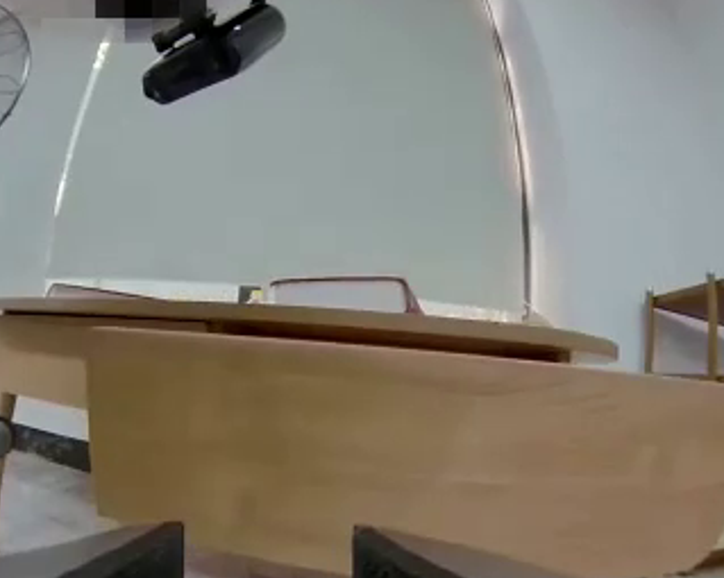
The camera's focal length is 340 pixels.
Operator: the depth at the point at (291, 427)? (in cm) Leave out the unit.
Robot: 14.3
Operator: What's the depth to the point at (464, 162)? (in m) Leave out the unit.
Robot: 1.215
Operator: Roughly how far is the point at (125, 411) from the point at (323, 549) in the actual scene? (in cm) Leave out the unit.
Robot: 12.6
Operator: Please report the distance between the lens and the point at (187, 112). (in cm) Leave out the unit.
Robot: 114.3
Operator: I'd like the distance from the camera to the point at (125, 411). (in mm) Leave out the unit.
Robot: 137
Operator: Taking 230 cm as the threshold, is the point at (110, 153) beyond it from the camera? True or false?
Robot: False.
